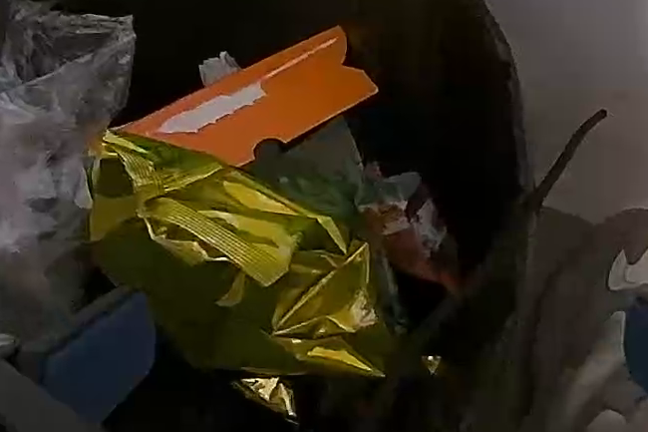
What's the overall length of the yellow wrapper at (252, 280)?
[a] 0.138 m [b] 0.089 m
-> [a] 0.138 m
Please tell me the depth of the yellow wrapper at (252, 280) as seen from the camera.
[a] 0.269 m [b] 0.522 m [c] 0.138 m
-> [a] 0.269 m
